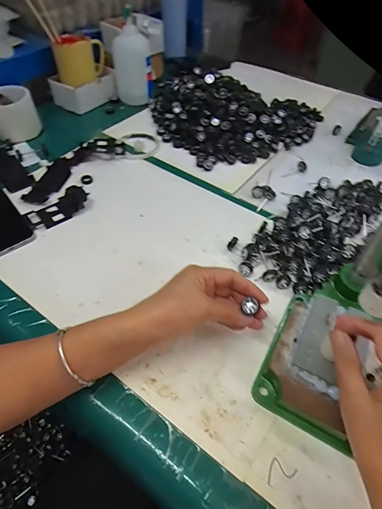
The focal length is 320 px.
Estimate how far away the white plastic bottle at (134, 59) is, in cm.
70.2
